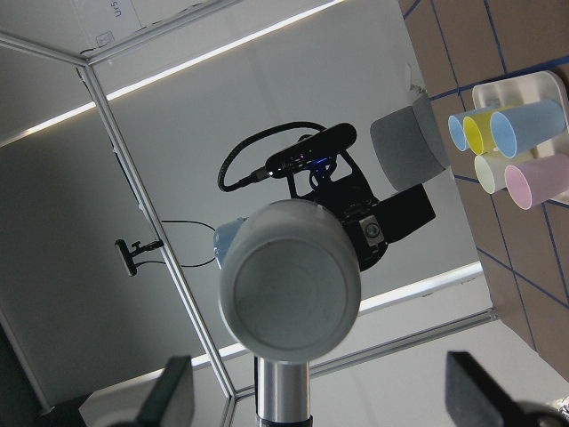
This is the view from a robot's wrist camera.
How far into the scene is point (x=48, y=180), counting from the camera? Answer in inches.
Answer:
~95.9 in.
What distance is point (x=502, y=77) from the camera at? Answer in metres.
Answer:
~0.755 m.
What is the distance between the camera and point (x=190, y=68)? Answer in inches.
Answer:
~90.5 in.
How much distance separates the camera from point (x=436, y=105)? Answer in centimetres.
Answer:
~117.9 cm.
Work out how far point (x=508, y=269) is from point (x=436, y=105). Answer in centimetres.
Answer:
~49.2 cm.
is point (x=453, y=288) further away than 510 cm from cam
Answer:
No.
